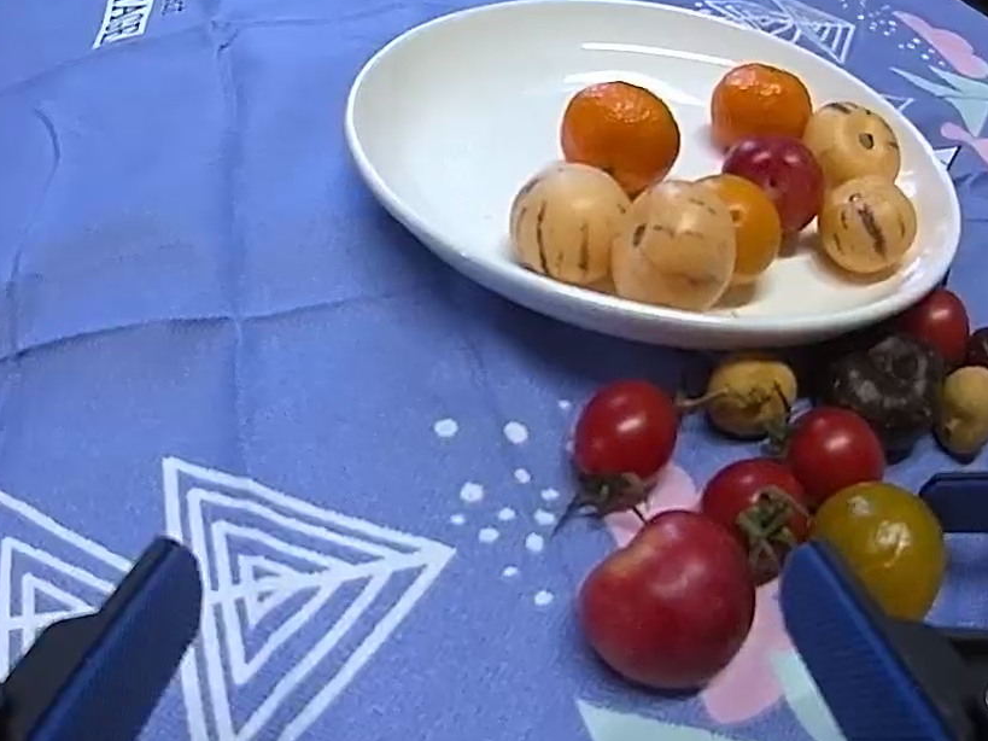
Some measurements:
The tan round fruit at (672, 256) measures 34 mm across.
The 3D distance between the tan round fruit at (672, 256) and the big red tomato at (666, 610) comes to 95 mm.
In camera coordinates, the big red tomato at (666, 610) has a depth of 147 mm.
